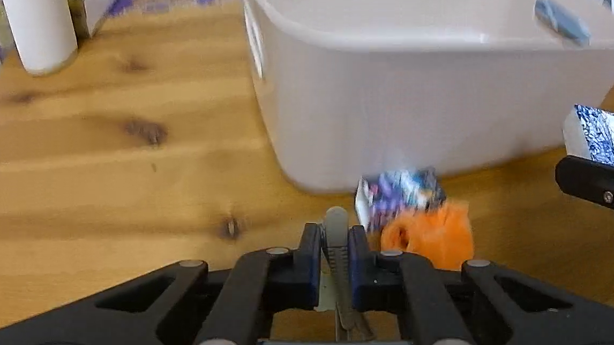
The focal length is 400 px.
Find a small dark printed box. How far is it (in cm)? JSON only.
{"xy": [399, 196], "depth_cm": 23.1}
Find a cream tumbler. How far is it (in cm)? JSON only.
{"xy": [37, 2], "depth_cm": 26.8}
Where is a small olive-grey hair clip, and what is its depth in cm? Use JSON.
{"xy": [336, 228], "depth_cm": 13.3}
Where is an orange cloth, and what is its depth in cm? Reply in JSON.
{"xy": [434, 235], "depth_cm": 20.5}
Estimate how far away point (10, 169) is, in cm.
22.9
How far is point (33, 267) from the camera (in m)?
0.18
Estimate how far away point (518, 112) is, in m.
0.23
